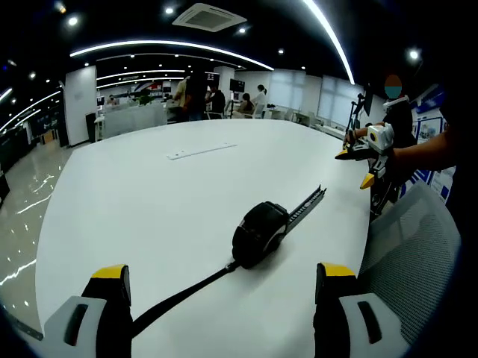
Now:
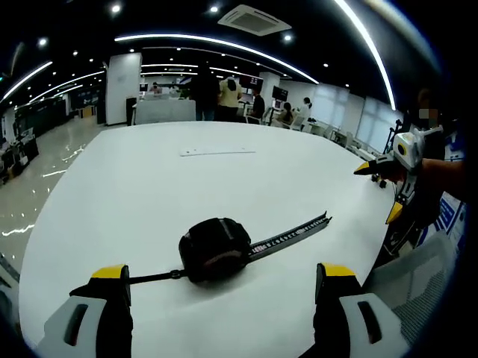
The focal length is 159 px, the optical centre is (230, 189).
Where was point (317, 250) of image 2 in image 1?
[324, 217]
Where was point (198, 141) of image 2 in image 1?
[179, 143]
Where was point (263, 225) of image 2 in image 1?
hidden
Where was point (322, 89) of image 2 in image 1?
[277, 74]
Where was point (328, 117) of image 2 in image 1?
[286, 101]
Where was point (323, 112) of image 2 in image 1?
[281, 96]
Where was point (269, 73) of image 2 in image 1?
[224, 67]
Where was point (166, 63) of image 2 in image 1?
[121, 73]
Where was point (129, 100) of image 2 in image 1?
[89, 116]
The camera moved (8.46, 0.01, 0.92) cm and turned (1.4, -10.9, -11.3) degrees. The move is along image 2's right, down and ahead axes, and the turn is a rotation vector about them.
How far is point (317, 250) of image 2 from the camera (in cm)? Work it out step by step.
In image 1: (324, 217)
Lens distortion: too large to triangulate
Estimated depth ~ 25.2 cm
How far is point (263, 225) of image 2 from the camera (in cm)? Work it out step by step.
In image 1: hidden, so can't triangulate
Estimated depth ~ 29.5 cm
